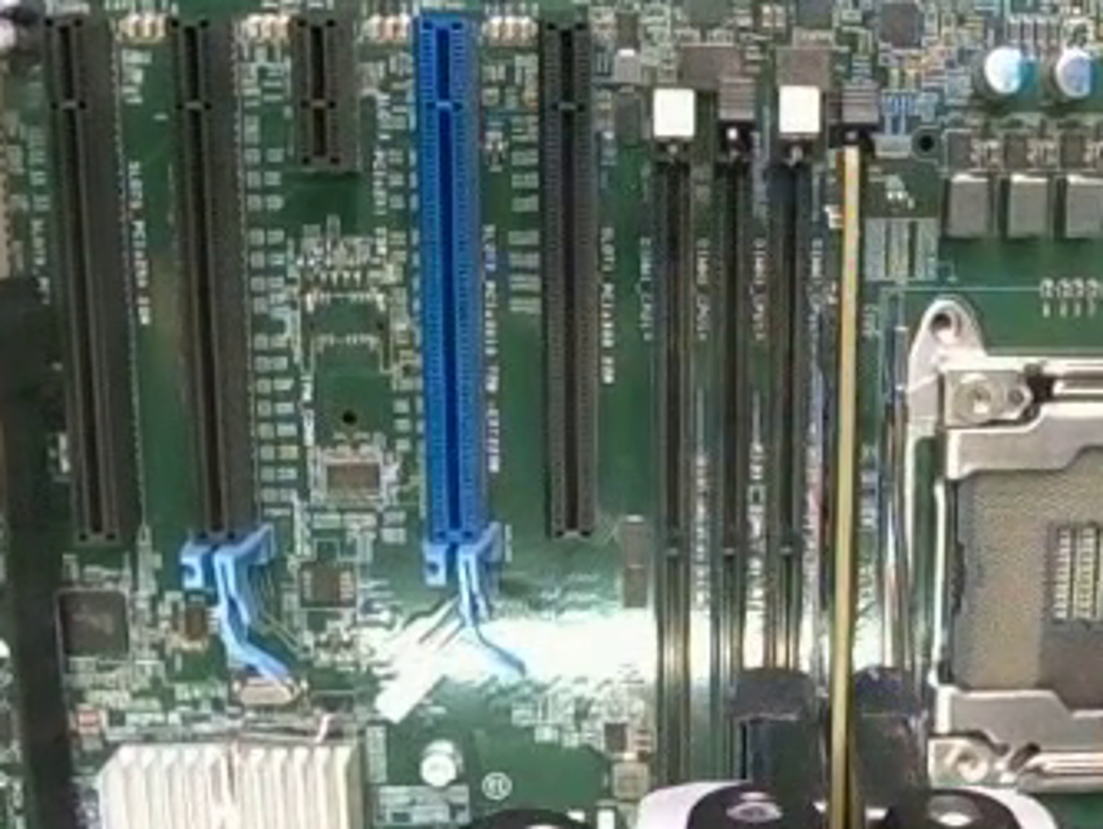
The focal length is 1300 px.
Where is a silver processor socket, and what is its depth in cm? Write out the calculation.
Position in the image: (1088, 569)
Opposite edges: (1085, 789), (1101, 357)
Apparent size = sqrt((1101 - 1085)**2 + (789 - 357)**2) = 432 px
Real size ~ 8.5 cm
Depth = focal length * real size / apparent size = 1300 * 8.5 / 432 = 25.6 cm
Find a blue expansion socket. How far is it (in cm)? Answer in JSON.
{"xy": [447, 272], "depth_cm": 22.7}
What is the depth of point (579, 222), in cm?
22.3
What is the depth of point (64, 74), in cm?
21.5
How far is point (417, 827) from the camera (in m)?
0.25
